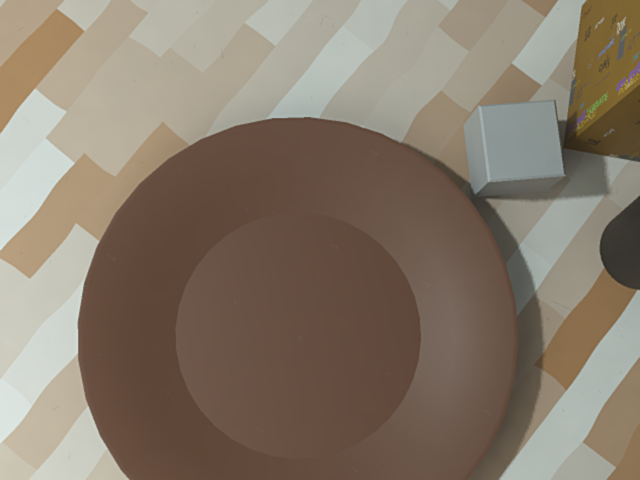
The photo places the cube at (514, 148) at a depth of 592 mm.
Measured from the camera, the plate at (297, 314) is 609 mm away.
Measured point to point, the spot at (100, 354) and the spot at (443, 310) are 197 mm apart.
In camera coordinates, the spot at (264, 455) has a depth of 595 mm.
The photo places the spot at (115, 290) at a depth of 591 mm.
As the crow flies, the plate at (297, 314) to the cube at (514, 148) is 156 mm.
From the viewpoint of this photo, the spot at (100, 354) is 582 mm away.
